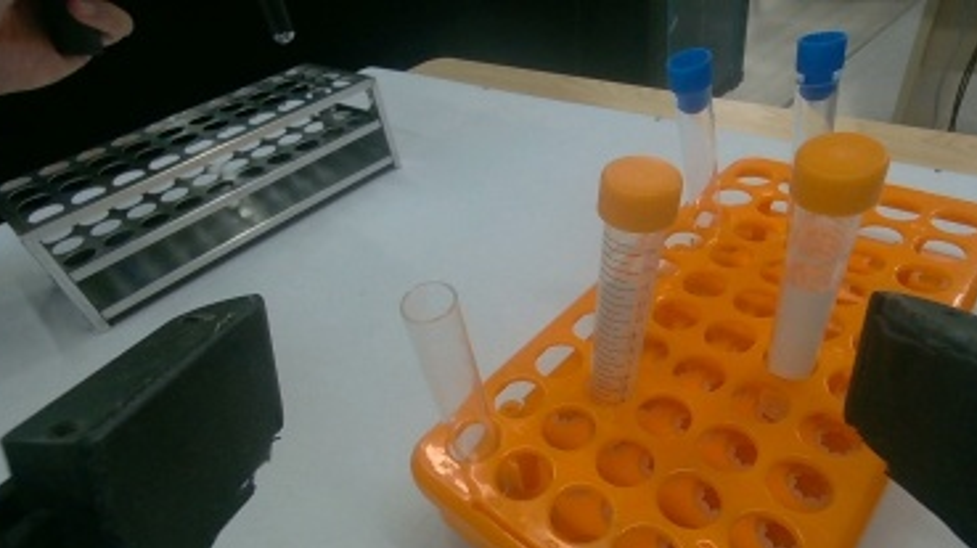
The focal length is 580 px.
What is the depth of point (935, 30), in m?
1.26
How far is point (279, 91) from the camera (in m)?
0.43
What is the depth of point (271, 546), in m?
0.23
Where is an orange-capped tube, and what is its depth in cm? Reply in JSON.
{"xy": [639, 178], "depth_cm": 14.3}
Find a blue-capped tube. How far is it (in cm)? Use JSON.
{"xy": [819, 59], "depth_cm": 19.9}
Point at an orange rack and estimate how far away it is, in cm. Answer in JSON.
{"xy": [668, 509], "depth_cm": 16.9}
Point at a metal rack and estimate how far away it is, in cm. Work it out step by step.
Location: (136, 210)
Endpoints: (38, 262), (382, 115)
Size in the image = √((382 − 38)² + (262 − 115)²) = 374 px
Real size ≈ 24.1 cm
Depth = focal length × real size / size in the image = 580 × 24.1 / 374 = 37.4 cm
